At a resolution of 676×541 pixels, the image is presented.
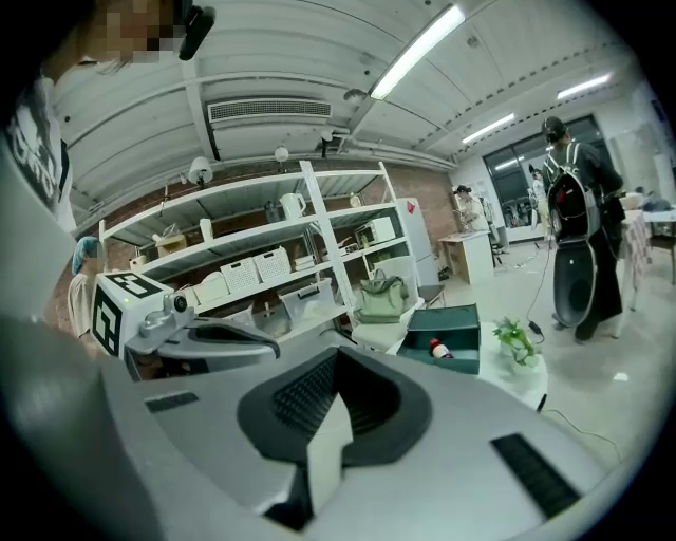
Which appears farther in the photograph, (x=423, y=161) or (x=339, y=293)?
(x=423, y=161)

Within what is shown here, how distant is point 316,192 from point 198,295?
1.257 metres

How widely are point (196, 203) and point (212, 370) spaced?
151.7cm

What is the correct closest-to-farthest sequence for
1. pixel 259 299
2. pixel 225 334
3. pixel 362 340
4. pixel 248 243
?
pixel 225 334, pixel 362 340, pixel 248 243, pixel 259 299

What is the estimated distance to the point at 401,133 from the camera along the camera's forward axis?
2.333 meters

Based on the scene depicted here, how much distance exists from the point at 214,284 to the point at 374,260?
5.592 feet

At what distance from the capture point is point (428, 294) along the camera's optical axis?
4.857 feet

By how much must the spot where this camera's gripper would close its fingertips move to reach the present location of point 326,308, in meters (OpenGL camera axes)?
(-0.078, -0.281, -1.191)

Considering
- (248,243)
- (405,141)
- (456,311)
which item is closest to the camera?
(456,311)

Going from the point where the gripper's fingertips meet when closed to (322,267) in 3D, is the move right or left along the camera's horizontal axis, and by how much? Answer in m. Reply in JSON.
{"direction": "left", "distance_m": 0.113}

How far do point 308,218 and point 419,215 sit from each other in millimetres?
1546

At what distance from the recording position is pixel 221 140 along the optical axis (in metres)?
1.133

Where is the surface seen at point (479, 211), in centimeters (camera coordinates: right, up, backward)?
(231.7, 91.3, -202.7)

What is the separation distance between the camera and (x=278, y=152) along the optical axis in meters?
1.251

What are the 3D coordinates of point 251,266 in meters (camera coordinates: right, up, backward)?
(-0.640, 0.007, -1.118)

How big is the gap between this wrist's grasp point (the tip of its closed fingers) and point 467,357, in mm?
494

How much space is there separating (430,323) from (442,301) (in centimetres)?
180.9

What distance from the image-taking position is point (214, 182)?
149.4 cm

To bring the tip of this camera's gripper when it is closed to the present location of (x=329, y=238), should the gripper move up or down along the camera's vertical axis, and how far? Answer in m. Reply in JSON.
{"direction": "up", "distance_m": 0.305}

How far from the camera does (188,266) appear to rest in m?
1.241

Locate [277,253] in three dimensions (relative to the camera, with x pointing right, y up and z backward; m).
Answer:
(-0.462, 0.113, -1.186)

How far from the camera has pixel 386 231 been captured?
5.456 ft

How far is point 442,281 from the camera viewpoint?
262.0 cm

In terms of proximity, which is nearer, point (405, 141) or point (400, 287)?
point (400, 287)

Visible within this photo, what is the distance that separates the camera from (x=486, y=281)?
188.7 cm

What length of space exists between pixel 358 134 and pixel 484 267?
2921mm

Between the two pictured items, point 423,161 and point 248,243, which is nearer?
point 248,243
